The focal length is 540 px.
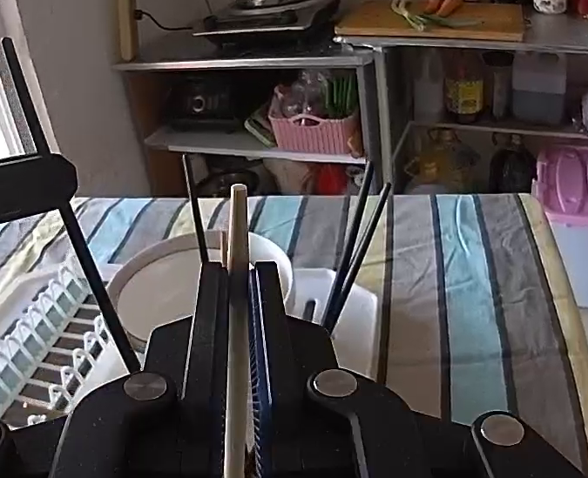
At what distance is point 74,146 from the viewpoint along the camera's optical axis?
1348mm

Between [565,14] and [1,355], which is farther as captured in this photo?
[565,14]

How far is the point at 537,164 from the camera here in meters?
1.371

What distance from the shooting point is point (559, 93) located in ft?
4.315

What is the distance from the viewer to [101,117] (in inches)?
55.41

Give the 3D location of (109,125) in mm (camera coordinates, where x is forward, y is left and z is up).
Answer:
(1438, 524, 315)

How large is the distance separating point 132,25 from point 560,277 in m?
1.292

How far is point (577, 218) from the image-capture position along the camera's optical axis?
45.16 inches

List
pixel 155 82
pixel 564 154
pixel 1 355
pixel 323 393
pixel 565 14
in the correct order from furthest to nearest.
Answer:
pixel 155 82
pixel 564 154
pixel 565 14
pixel 1 355
pixel 323 393

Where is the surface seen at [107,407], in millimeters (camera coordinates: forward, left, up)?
(73, 26, -26)

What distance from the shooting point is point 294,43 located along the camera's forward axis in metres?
1.255

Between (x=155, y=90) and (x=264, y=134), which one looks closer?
(x=264, y=134)

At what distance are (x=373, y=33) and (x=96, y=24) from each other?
0.747 m

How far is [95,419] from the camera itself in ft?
0.231

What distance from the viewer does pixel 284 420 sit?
0.078 meters

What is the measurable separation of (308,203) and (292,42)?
756 millimetres

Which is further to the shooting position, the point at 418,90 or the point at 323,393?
the point at 418,90

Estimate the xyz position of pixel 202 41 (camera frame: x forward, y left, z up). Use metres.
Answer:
(1.431, 0.255, 0.557)

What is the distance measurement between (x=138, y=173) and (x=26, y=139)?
400 millimetres

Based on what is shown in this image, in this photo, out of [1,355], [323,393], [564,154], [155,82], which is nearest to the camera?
[323,393]

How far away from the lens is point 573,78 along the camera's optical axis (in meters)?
1.367

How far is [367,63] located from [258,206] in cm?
65.2

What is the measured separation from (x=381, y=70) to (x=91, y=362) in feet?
3.176
